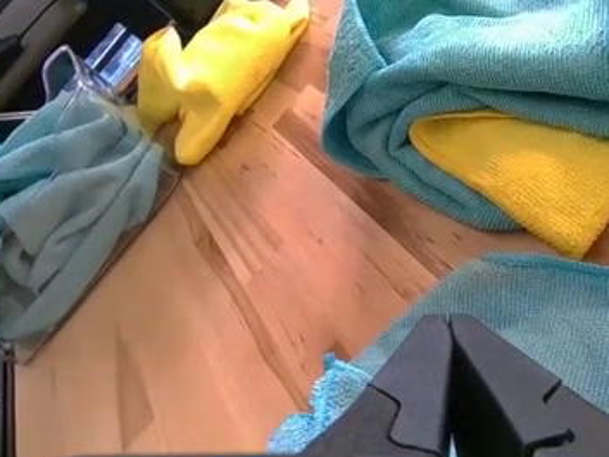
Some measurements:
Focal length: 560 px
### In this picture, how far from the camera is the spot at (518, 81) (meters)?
~0.225 m

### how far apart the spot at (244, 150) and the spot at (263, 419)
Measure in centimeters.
~23.0 cm

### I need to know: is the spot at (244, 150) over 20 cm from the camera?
Yes

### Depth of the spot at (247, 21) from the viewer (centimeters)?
~48.6 cm

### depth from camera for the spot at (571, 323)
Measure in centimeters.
~20.1 cm

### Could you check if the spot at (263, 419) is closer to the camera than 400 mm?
Yes

